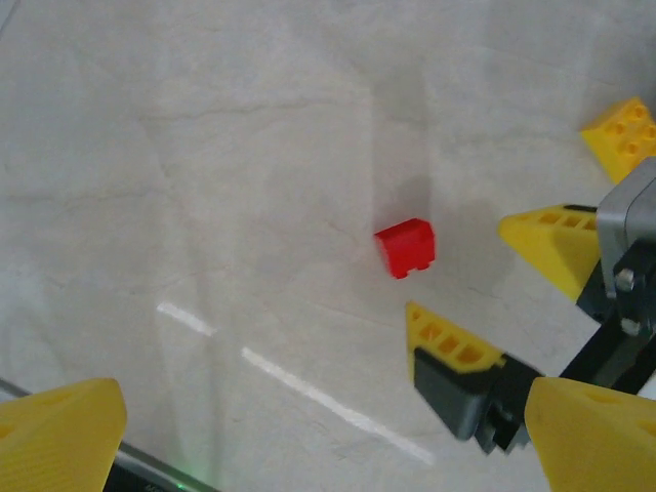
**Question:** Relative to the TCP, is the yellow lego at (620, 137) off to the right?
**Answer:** Yes

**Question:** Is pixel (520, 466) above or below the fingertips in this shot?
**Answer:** Below

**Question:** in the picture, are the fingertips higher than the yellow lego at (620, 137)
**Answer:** No

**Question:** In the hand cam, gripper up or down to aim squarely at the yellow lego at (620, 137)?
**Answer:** up

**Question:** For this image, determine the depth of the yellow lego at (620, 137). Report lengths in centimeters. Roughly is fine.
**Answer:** 26

